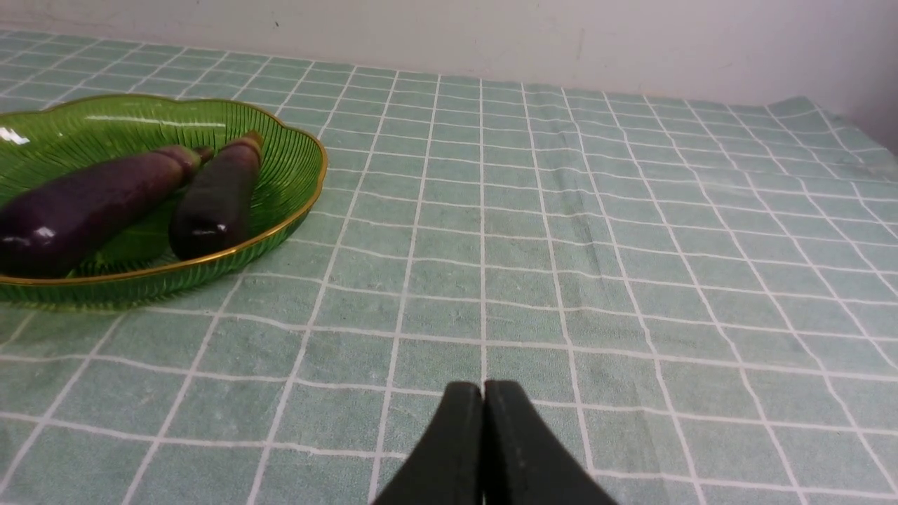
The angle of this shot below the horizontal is 33 deg.
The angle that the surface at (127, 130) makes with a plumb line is 54 deg.
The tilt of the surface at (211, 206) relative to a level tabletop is 8 deg.
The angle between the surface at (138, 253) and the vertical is 84 deg.
